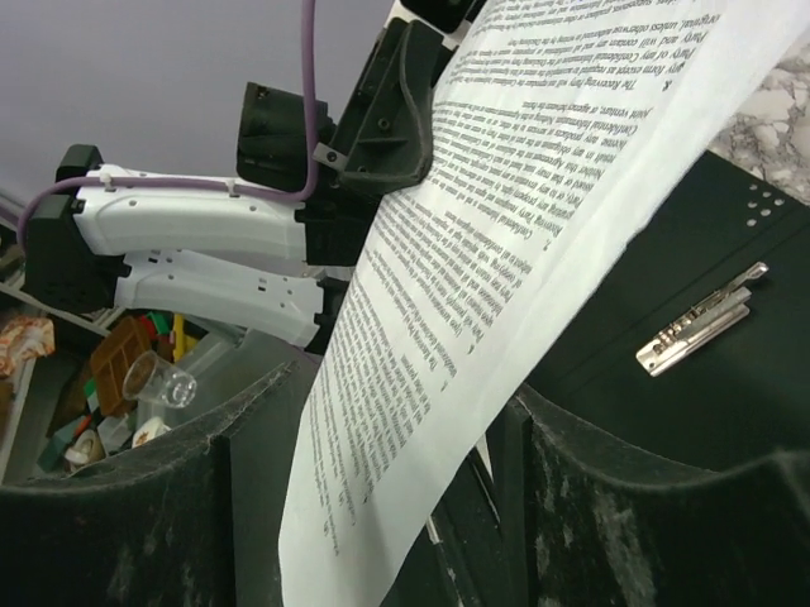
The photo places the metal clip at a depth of 18 in.
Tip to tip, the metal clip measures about 4 in.
